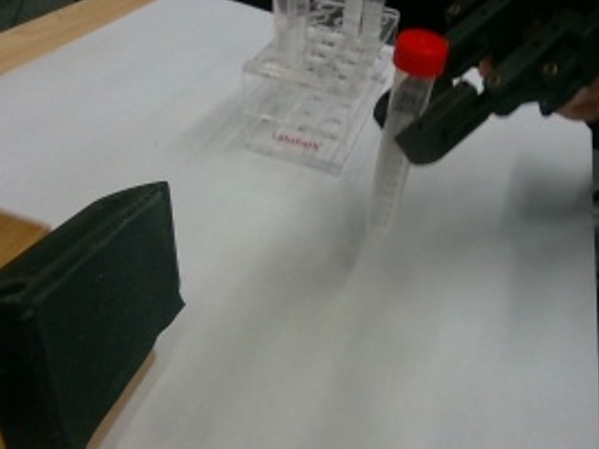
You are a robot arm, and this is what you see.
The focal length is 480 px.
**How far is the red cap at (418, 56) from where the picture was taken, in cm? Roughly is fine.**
Approximately 19 cm.

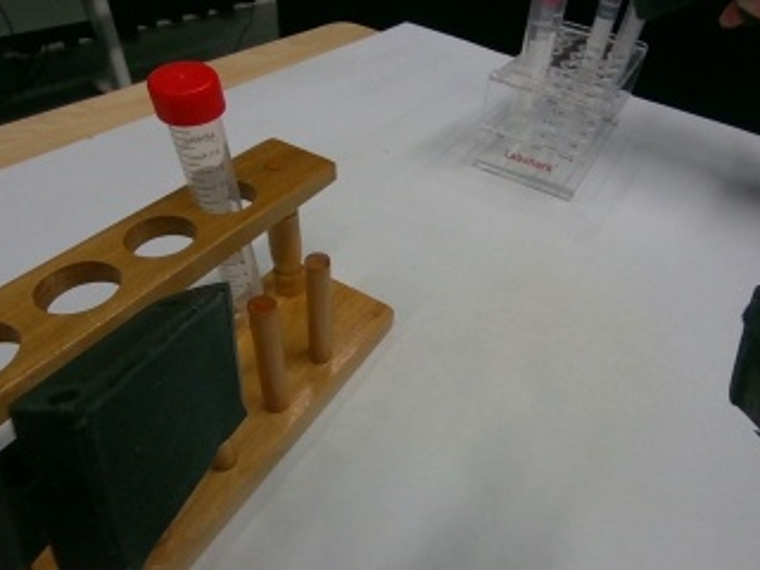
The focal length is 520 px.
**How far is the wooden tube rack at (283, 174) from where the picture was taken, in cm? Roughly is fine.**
Approximately 21 cm.

